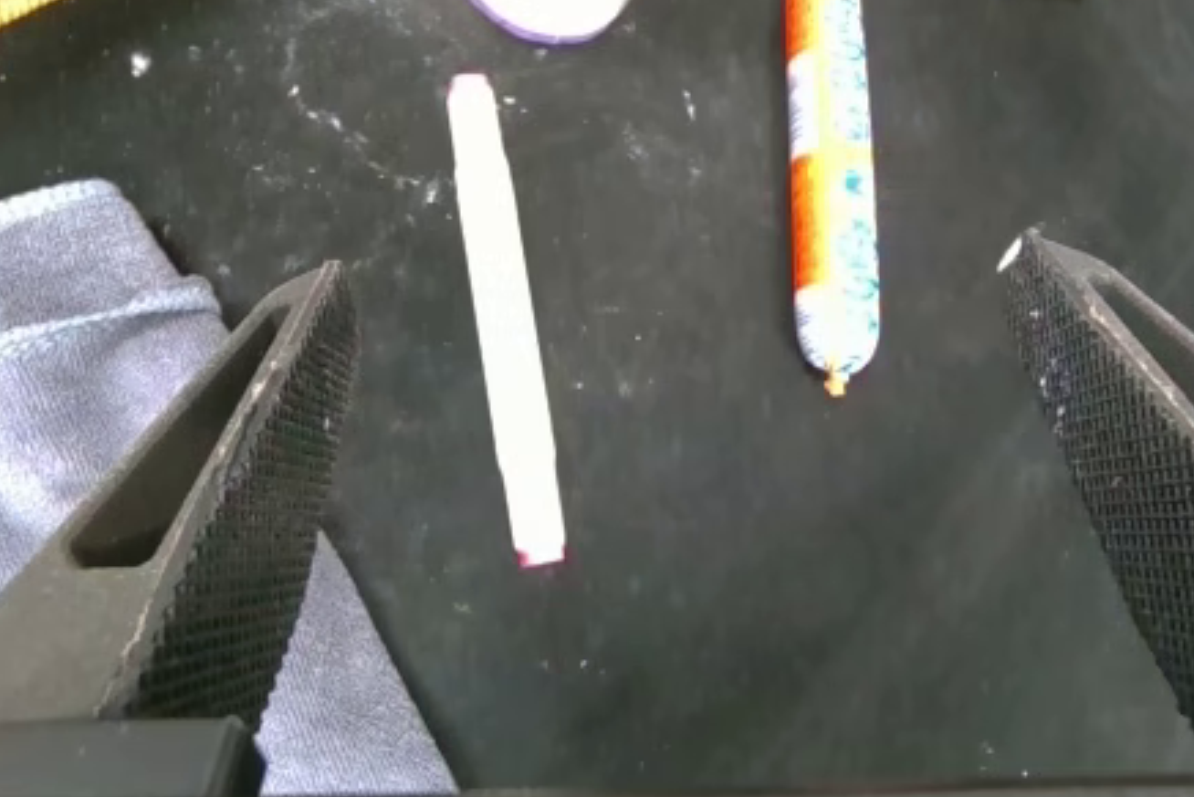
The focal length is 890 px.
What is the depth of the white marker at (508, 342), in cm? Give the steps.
Actual span ≈ 15.6 cm
Edge pixels: (467, 74), (542, 561)
Apparent span = √((542 − 467)² + (561 − 74)²) = 493 px
Distance from the camera = focal length × actual span / apparent span = 890 × 15.6 / 493 = 28.2 cm
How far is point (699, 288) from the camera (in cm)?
30.2
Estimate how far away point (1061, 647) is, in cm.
31.1
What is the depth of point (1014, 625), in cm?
30.7
